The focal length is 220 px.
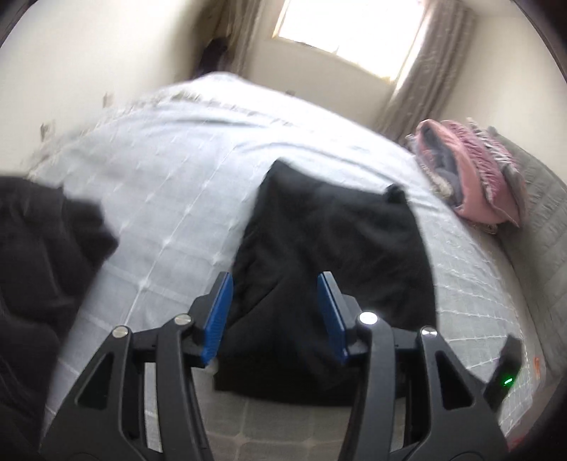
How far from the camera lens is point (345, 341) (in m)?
0.068

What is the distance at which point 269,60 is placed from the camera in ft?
5.530

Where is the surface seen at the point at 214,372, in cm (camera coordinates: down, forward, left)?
(13.8, 16.6, 5.7)

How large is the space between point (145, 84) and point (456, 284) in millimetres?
1896

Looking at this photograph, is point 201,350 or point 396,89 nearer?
point 201,350

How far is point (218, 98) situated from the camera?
2.421ft

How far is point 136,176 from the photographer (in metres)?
0.316

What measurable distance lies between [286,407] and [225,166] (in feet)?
1.329

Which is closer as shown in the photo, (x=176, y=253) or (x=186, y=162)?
(x=176, y=253)

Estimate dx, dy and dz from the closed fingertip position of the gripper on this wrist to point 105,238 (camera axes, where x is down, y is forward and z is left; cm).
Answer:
(-2.2, 3.6, 16.7)

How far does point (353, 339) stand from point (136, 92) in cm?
166.6

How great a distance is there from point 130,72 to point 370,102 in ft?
7.095

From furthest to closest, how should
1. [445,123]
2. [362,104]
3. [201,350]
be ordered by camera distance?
[362,104], [445,123], [201,350]

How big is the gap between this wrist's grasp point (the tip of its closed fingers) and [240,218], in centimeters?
20.8

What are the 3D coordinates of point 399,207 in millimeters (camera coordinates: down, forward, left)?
(-33, 356, -229)

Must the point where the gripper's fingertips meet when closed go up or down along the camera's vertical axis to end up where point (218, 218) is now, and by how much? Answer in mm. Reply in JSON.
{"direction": "up", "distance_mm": 46}

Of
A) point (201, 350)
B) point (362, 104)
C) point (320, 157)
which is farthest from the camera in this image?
point (362, 104)

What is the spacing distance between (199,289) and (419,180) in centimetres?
104.8

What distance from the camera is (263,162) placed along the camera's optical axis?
47.3 cm

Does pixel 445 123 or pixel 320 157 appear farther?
pixel 445 123

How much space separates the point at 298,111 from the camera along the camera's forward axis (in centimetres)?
94.4

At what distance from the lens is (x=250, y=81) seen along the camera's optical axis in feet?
5.999

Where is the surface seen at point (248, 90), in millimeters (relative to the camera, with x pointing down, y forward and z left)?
(-718, 1004, 142)

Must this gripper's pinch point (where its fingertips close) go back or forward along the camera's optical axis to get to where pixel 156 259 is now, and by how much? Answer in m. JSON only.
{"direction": "forward", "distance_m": 0.102}

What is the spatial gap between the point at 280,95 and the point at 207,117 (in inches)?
31.21

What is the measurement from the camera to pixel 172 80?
1.355 metres

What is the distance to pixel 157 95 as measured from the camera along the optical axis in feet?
2.015
